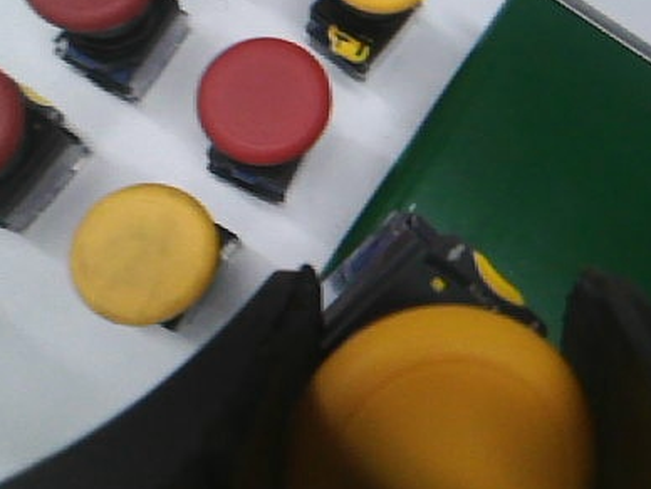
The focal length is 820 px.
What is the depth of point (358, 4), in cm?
25.2
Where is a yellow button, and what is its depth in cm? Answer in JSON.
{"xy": [146, 242], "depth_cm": 22.2}
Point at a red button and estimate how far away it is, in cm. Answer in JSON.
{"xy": [265, 88], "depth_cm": 23.6}
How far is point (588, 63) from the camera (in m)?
0.263
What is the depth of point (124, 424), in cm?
7.8
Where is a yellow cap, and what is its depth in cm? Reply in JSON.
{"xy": [440, 437], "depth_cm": 9.5}
